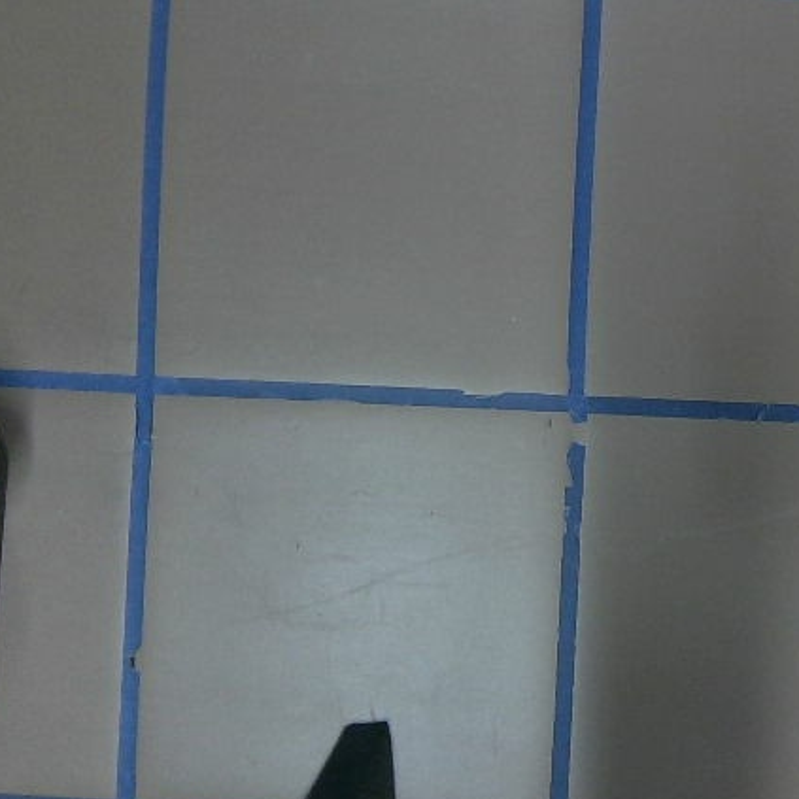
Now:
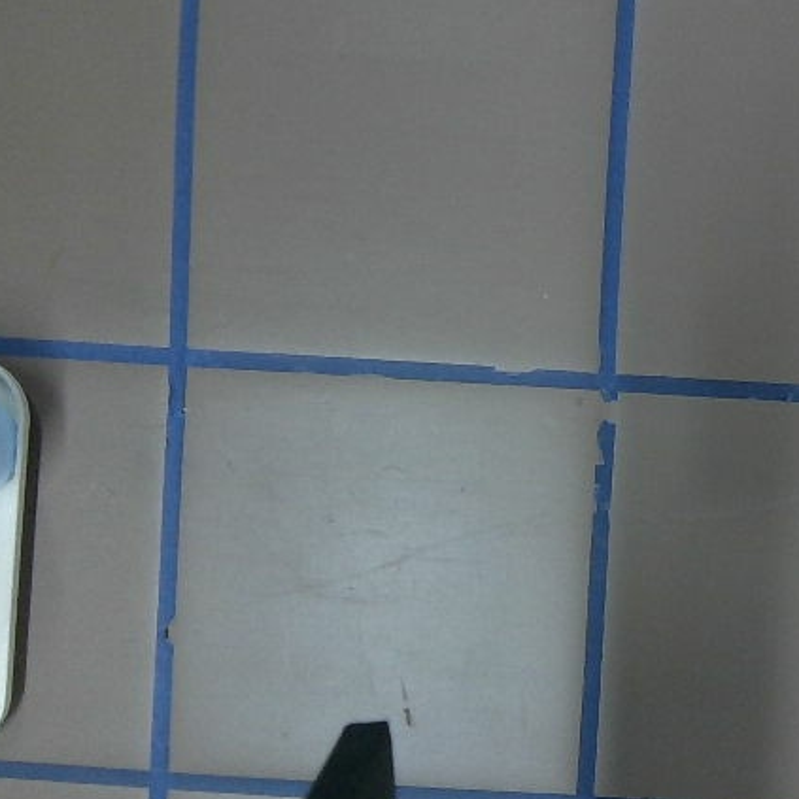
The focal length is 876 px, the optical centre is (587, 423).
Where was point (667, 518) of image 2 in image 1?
[638, 540]
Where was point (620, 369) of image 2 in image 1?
[589, 391]
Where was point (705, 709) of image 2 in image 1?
[679, 732]
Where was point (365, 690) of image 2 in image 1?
[334, 717]
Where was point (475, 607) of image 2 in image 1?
[445, 632]
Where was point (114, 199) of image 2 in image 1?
[80, 226]
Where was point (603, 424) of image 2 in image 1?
[572, 445]
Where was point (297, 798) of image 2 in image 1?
out of view
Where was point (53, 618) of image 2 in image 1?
[20, 648]
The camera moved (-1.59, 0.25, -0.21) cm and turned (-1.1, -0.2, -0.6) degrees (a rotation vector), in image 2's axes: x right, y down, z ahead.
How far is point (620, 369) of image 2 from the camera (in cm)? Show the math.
Match in image 1: (589, 391)
Lens distortion: small
Without the rotation = (589, 391) rotated by (1.1, 0.2, 0.6) degrees = (592, 374)
Shift in x = 592 - 620 = -28 px
Pixels from centre = 592 - 587 = 5 px
Depth = (focal length * move right - pixels from centre * move ahead) / shift = (876 * (-1.59) - 5 * (-0.21)) / (-28) = (-1392.84 - (-1.05)) / (-28) = -1391.79 / (-28) = 49.7 cm
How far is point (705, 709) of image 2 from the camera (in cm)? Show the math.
Match in image 1: (679, 732)
Lens distortion: small
Without the rotation = (679, 732) rotated by (1.1, 0.2, 0.6) degrees = (678, 714)
Shift in x = 678 - 705 = -27 px
Pixels from centre = 678 - 587 = 91 px
Depth = (focal length * move right - pixels from centre * move ahead) / shift = (876 * (-1.59) - 91 * (-0.21)) / (-27) = (-1392.84 - (-19.11)) / (-27) = -1373.73 / (-27) = 50.9 cm
